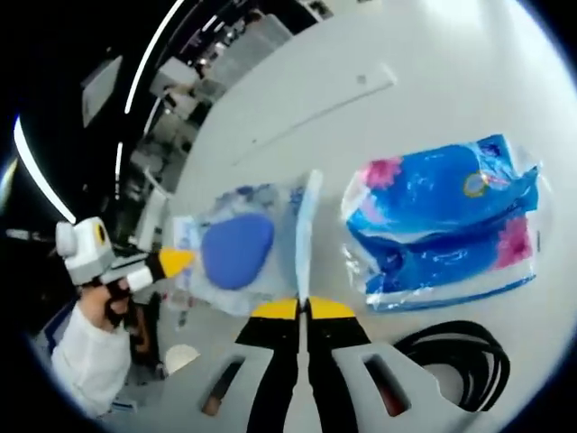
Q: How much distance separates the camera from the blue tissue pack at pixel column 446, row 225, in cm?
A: 8.1 cm.
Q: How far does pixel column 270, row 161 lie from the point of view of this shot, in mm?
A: 251 mm.
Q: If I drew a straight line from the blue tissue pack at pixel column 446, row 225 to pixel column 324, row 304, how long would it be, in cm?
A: 8.0 cm.
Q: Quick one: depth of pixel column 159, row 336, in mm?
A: 394 mm.
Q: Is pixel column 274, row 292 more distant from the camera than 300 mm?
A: Nope.
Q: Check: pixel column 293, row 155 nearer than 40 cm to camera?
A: Yep.
